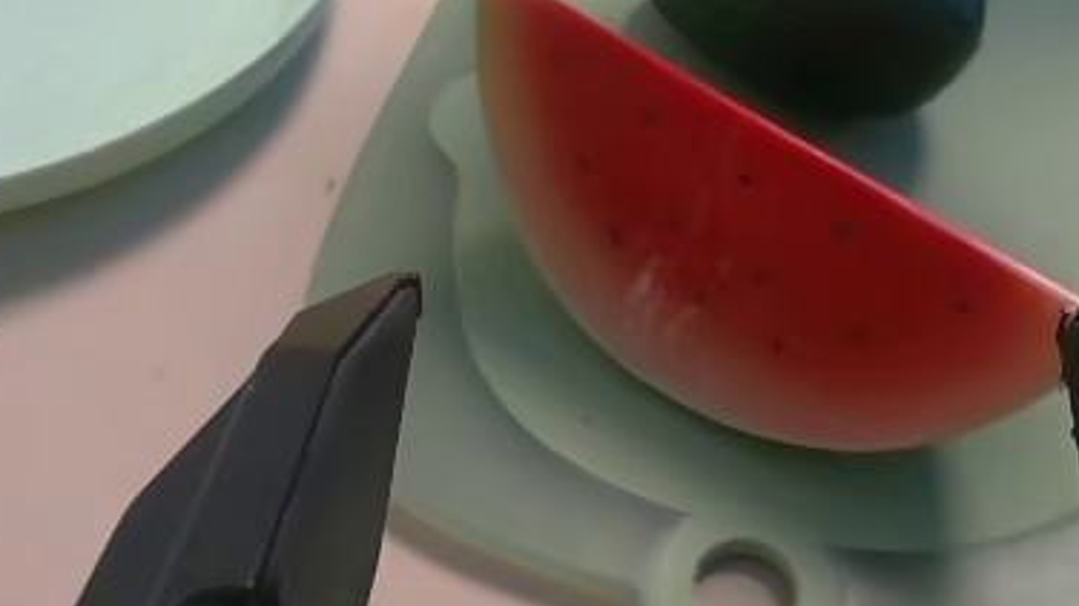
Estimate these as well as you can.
How long is the watermelon at <756, 280> physically?
A: 23.4 cm
B: 10.7 cm
Answer: B
